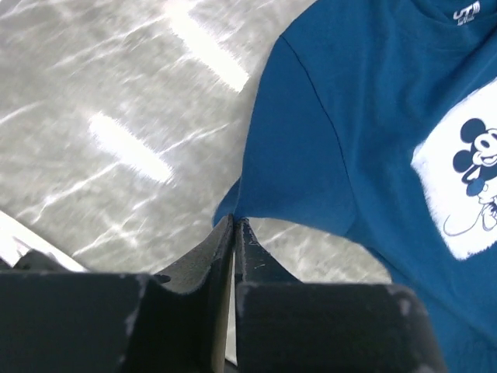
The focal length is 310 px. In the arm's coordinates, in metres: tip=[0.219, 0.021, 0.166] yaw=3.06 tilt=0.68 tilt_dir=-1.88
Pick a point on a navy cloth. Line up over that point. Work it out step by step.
Navy cloth: at (371, 148)
Spot straight below the gripper: (214, 171)
Error right in the picture: about 0.164 m
Error up in the picture: about 0.022 m
Picture right, in the arm's axes = (cos(yaw), sin(yaw)) = (cos(3.06), sin(3.06)) = (-0.997, 0.082)
Picture up, in the arm's axes = (-sin(yaw), cos(yaw)) = (-0.082, -0.997)
Move = error right * picture right + error up * picture up = 0.164 * (-0.997, 0.082) + 0.022 * (-0.082, -0.997) = (-0.165, -0.008) m
Goal = tip + move = (0.219, 0.021) + (-0.165, -0.008) = (0.054, 0.013) m
Distance to move = sqrt((-0.165)^2 + (-0.008)^2) = 0.165 m
Lined up to begin with (within 0.02 m)? 0.165 >= 0.02, so no
